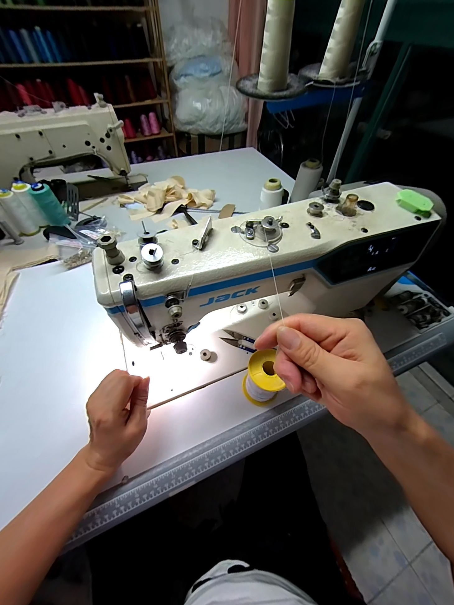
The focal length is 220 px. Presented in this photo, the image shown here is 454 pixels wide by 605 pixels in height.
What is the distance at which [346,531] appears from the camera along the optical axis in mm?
806

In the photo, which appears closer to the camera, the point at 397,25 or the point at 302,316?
the point at 302,316

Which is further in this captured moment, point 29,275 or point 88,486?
point 29,275

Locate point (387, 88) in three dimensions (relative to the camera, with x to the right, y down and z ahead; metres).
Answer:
(0.681, -0.911, 0.938)

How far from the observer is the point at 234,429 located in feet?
1.132

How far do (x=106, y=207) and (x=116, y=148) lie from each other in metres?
0.171

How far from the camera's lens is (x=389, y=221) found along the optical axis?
29.4 centimetres

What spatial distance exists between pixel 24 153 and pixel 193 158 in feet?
1.828

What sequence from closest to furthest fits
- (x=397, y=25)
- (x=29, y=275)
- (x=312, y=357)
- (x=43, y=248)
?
(x=312, y=357)
(x=29, y=275)
(x=43, y=248)
(x=397, y=25)

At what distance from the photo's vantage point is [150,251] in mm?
220

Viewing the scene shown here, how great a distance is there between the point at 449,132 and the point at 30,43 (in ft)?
8.489

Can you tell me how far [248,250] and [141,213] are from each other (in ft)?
1.801

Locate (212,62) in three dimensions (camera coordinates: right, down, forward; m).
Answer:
(-0.078, -1.268, 1.166)

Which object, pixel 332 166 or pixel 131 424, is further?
pixel 332 166

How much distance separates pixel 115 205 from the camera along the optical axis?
712 millimetres

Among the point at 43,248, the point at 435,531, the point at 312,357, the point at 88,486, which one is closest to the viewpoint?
the point at 312,357

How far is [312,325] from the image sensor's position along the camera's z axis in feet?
0.596

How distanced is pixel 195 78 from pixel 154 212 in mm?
1049

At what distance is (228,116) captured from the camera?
1.304 m

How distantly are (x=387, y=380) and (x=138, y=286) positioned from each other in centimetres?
22.7

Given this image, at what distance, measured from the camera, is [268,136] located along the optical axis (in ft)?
4.951

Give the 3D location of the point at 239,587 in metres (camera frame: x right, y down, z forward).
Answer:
(0.017, 0.380, 0.294)

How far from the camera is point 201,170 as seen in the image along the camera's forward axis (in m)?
0.947
